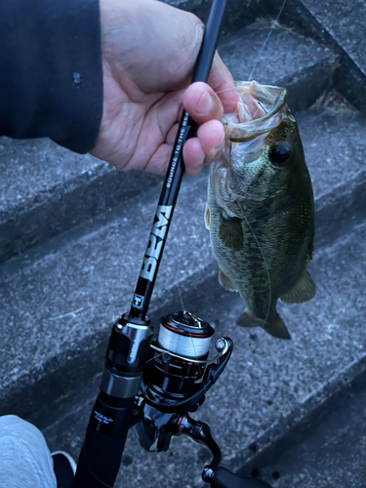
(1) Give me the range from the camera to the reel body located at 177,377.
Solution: ~50.9 cm
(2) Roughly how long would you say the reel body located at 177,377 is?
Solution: ~11.2 cm
